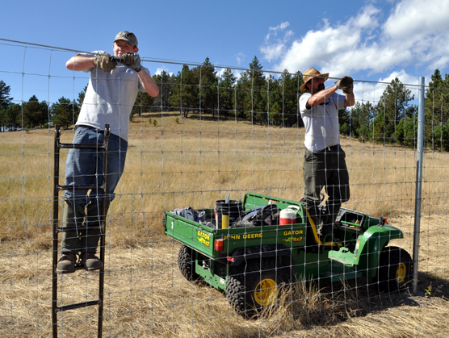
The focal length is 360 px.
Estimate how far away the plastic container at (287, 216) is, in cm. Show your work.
Edges: (279, 215), (296, 215)
Actual span: about 18.3 cm
Apparent span = 296 - 279 = 17 px
Distance from the camera = focal length * actual span / apparent span = 360 * 18.3 / 17 = 387.5 cm
